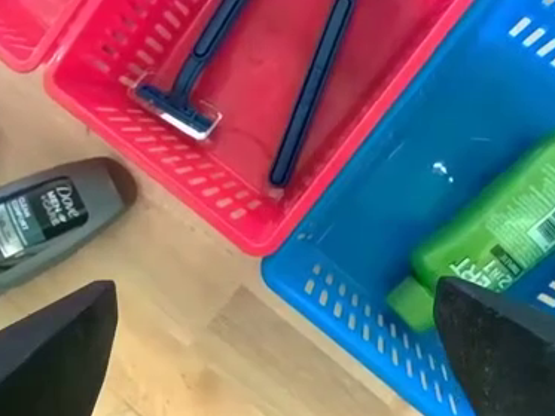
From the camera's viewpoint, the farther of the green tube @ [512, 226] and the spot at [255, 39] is the spot at [255, 39].
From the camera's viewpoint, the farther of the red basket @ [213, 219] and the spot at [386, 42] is the spot at [386, 42].
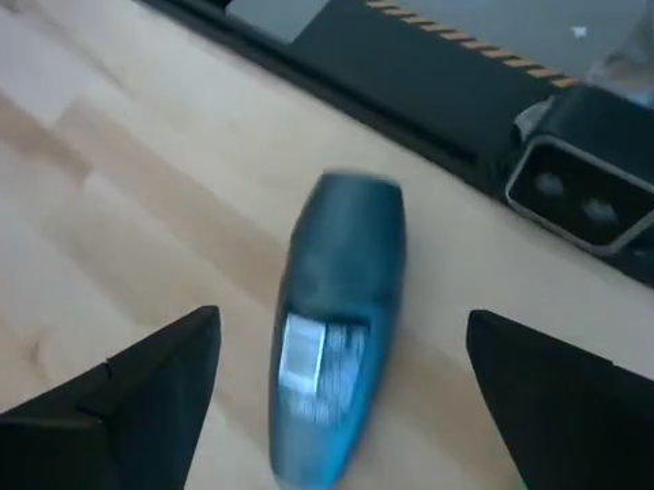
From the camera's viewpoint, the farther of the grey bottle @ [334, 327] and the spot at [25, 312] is the spot at [25, 312].
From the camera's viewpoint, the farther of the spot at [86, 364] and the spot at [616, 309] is the spot at [86, 364].
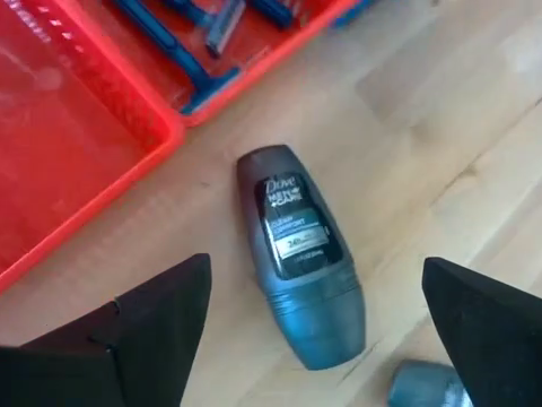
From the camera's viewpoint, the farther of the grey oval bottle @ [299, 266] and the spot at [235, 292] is the spot at [235, 292].
